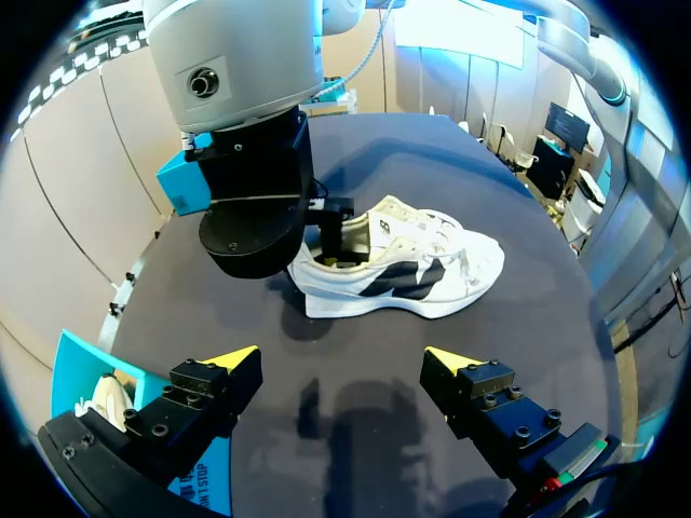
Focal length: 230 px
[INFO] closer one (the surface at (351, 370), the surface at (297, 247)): the surface at (297, 247)
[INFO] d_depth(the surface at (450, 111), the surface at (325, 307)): 54 inches
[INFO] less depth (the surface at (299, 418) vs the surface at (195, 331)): the surface at (299, 418)
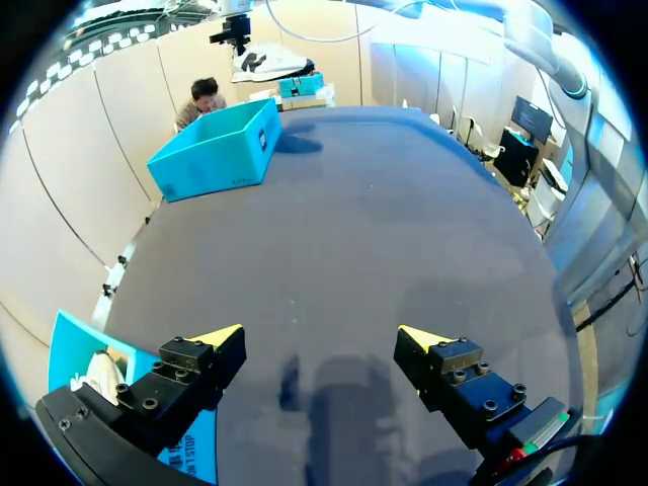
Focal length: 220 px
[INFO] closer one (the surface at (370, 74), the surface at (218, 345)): the surface at (218, 345)
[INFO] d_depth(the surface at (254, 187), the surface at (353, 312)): 8 inches
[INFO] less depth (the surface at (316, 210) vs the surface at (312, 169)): the surface at (316, 210)
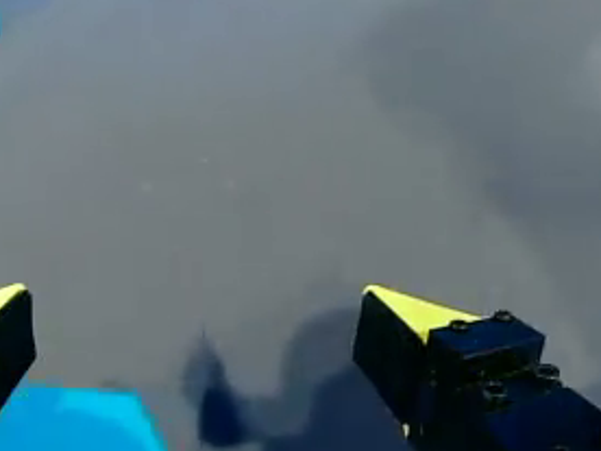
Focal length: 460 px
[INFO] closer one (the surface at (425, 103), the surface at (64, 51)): the surface at (425, 103)
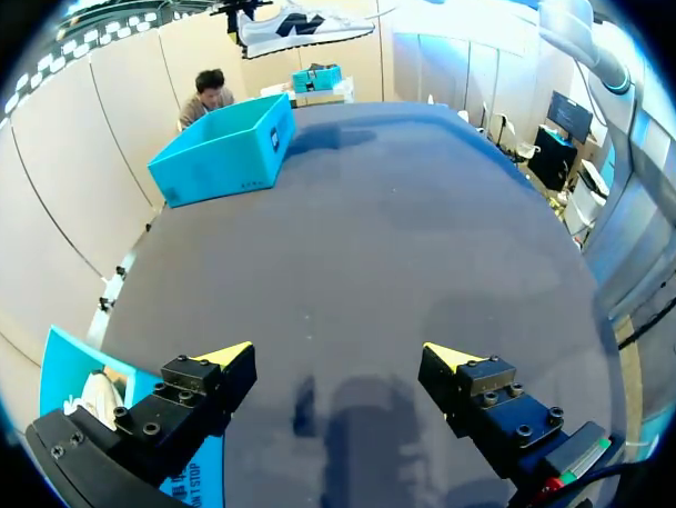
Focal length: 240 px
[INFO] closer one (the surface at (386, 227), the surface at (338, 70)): the surface at (386, 227)
